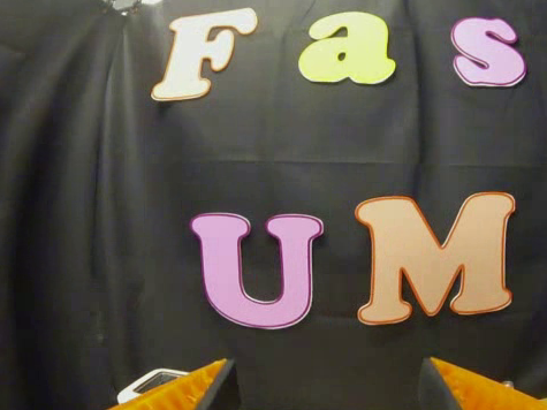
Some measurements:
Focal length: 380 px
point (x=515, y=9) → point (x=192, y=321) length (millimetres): 1185
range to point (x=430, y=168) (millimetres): 692
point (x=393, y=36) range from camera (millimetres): 728
